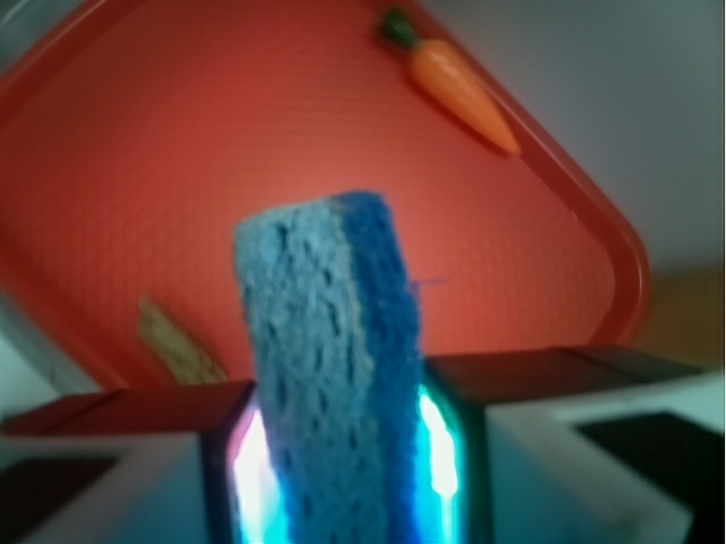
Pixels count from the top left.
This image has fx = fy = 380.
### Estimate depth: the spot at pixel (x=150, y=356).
Around 22.0 cm

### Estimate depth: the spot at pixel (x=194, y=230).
Around 23.9 cm

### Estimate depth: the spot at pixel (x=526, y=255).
Around 28.3 cm

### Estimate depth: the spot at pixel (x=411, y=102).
Around 27.6 cm

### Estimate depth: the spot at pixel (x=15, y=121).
Around 22.2 cm

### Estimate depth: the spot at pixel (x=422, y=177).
Around 27.2 cm

